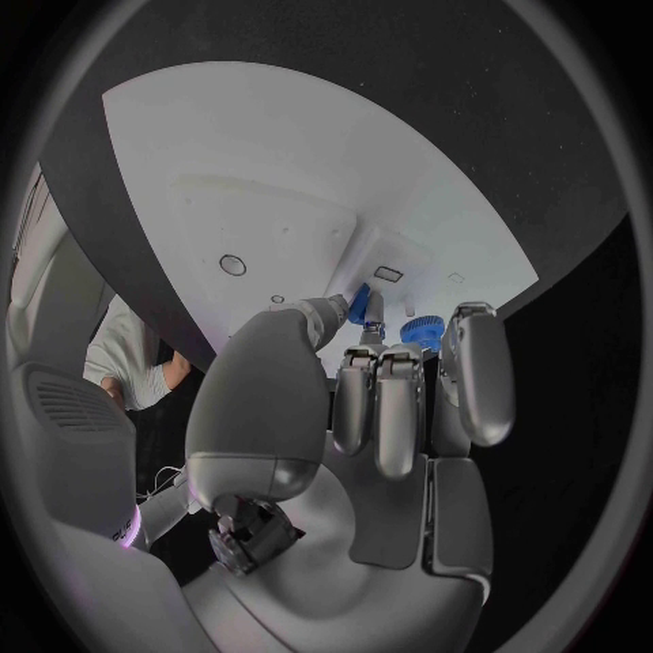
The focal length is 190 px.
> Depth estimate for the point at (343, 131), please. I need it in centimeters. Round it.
6 cm
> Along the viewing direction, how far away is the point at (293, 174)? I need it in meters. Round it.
0.08 m
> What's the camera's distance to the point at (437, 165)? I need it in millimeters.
72 mm
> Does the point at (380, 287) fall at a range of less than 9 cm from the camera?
no
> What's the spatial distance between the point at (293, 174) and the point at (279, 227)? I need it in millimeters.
29 mm
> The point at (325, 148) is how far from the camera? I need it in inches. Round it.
3 in
